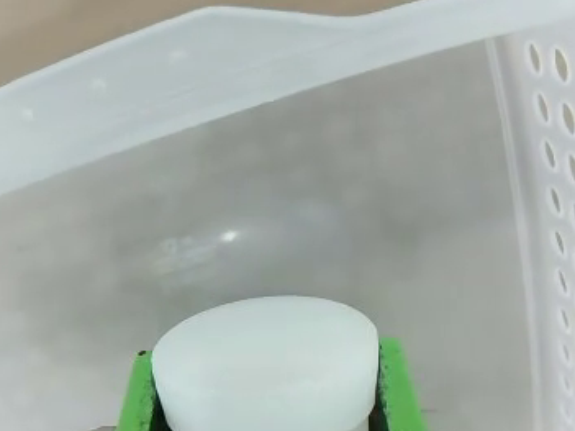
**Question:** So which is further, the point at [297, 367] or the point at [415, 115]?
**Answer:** point at [415, 115]

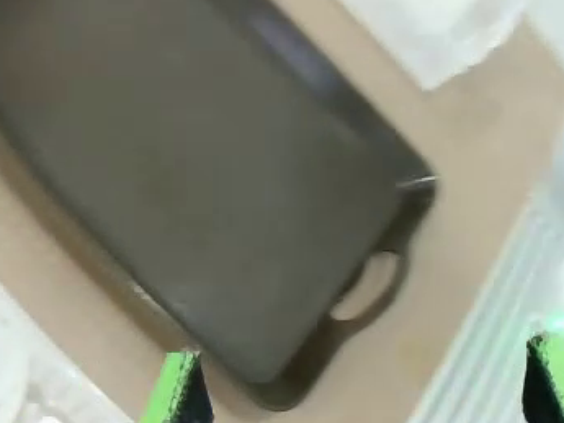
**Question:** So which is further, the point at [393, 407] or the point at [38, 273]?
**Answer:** point at [393, 407]

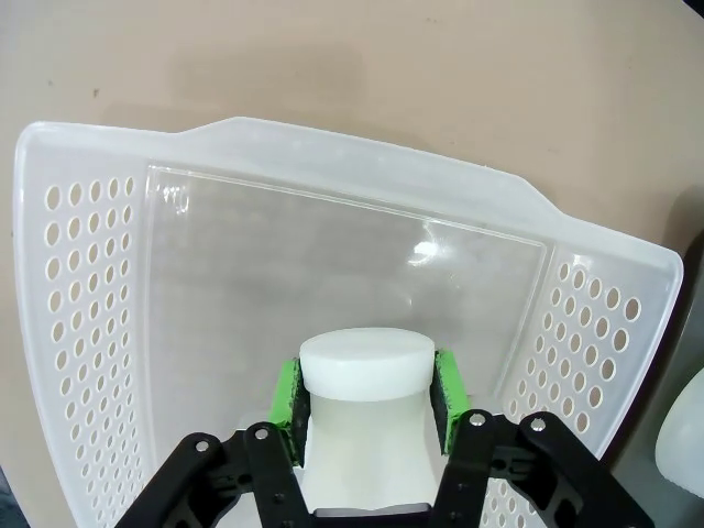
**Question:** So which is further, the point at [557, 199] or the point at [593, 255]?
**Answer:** point at [557, 199]

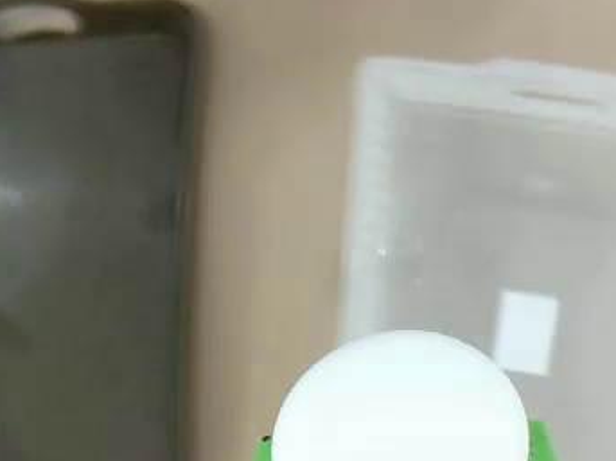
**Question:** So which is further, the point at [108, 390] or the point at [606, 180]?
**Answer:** point at [108, 390]

